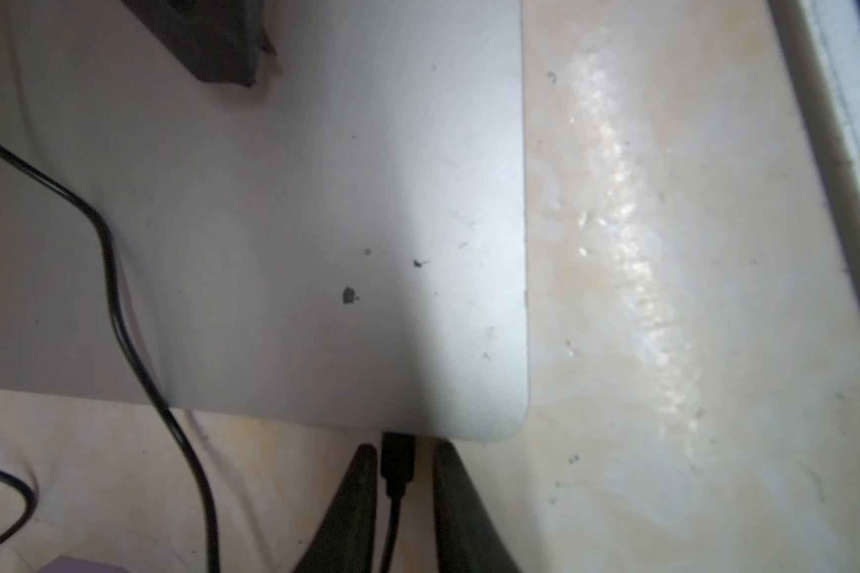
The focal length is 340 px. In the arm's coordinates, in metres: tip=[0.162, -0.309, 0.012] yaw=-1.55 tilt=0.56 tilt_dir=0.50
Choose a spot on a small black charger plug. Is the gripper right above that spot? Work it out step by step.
Small black charger plug: pixel (398, 459)
Going straight down, the gripper lands at: (400, 460)
Offset right in the picture ~ 0.000 m
Offset up in the picture ~ 0.001 m
Picture right, in the arm's axes = (cos(yaw), sin(yaw)) = (cos(-1.55), sin(-1.55)) = (0.021, -1.000)
Picture up, in the arm's axes = (-sin(yaw), cos(yaw)) = (1.000, 0.021)
Move = offset right * picture right + offset up * picture up = 0.000 * (0.021, -1.000) + 0.001 * (1.000, 0.021) = (0.001, 0.000) m
New position = tip + move = (0.162, -0.309) + (0.001, 0.000) = (0.163, -0.309) m
Distance to move = sqrt(0.001**2 + 0.000**2) = 0.001 m
Lined up (within 0.02 m)? 0.001 < 0.02, so yes
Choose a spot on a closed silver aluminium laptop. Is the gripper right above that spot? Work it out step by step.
Closed silver aluminium laptop: pixel (255, 235)
Going straight down, the gripper lands at: (400, 460)
Offset right in the picture ~ -0.039 m
Offset up in the picture ~ 0.061 m
Picture right, in the arm's axes = (cos(yaw), sin(yaw)) = (cos(-1.55), sin(-1.55)) = (0.021, -1.000)
Picture up, in the arm's axes = (-sin(yaw), cos(yaw)) = (1.000, 0.021)
Move = offset right * picture right + offset up * picture up = -0.039 * (0.021, -1.000) + 0.061 * (1.000, 0.021) = (0.060, 0.040) m
New position = tip + move = (0.162, -0.309) + (0.060, 0.040) = (0.222, -0.269) m
Distance to move = sqrt(0.060**2 + 0.040**2) = 0.072 m
Lined up (within 0.02 m)? 0.072 >= 0.02, so no
